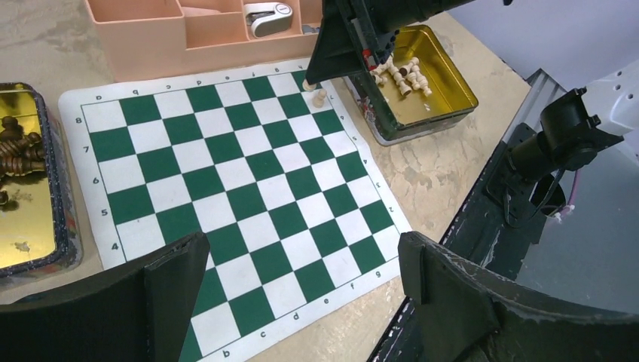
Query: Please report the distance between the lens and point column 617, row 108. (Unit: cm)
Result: 37.6 cm
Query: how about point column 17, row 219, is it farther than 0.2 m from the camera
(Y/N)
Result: Y
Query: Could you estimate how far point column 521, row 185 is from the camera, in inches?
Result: 20.1 in
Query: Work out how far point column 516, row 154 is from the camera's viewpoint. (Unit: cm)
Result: 51.1 cm
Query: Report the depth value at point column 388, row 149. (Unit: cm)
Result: 47.0 cm
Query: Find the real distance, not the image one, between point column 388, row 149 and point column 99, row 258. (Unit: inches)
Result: 14.5 in
